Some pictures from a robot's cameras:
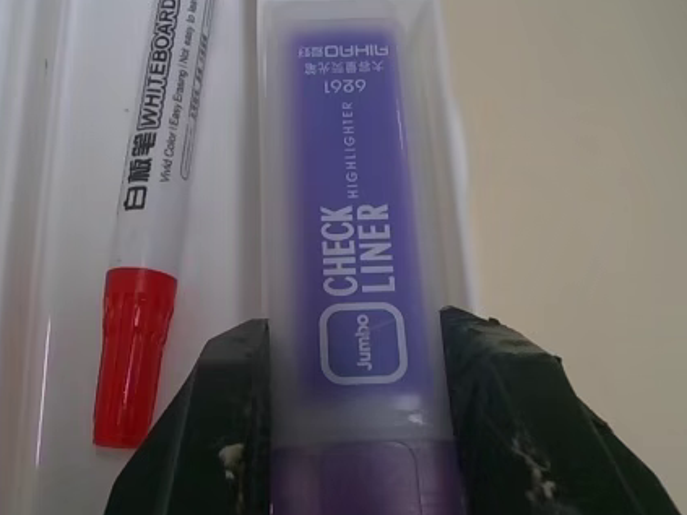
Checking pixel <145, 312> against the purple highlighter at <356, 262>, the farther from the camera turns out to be pixel <145, 312>.
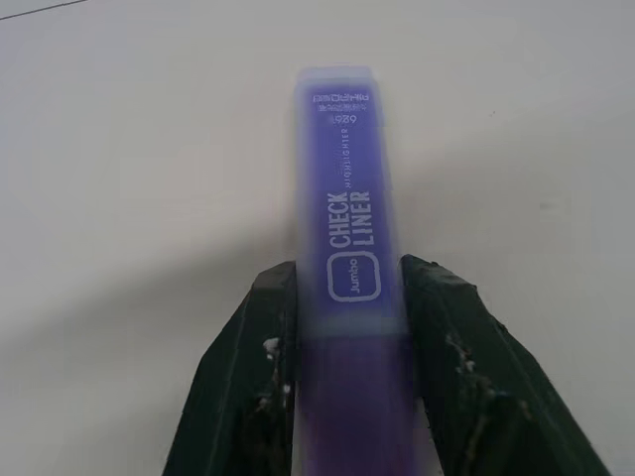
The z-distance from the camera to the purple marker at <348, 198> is 9.5 centimeters.
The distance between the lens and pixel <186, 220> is 11.2 centimeters.
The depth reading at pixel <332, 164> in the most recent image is 9.9 centimeters.
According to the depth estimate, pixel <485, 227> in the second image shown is 10.9 centimeters from the camera.
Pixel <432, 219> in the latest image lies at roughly 11.2 centimeters from the camera.
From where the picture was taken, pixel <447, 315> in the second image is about 6.9 centimeters away.
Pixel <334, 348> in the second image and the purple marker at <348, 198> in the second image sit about 3.6 centimeters from each other.
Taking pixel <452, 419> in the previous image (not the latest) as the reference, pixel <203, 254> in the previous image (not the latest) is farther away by 3.9 centimeters.
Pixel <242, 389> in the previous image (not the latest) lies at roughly 7.4 centimeters from the camera.
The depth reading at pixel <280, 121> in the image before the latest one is 10.0 centimeters.
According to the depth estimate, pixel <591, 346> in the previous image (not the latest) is 13.0 centimeters from the camera.
